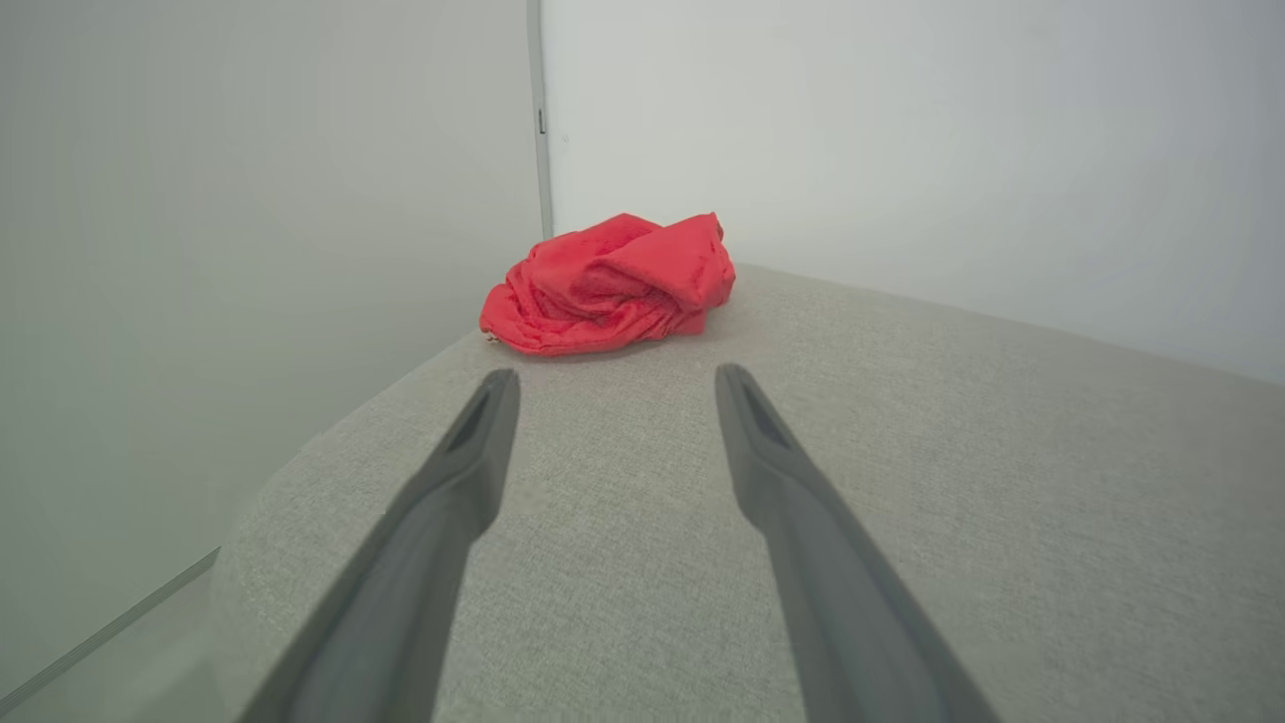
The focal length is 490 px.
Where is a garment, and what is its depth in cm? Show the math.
Position in the image: (612, 283)
Edges: (484, 307), (730, 260)
Size in the image = √((730 - 484)² + (307 - 260)²) = 250 px
Actual size ≈ 19.6 cm
Depth = focal length · actual size / size in the image = 490 · 19.6 / 250 = 38.4 cm
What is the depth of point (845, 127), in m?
0.623
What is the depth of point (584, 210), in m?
0.869
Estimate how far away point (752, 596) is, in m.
0.217
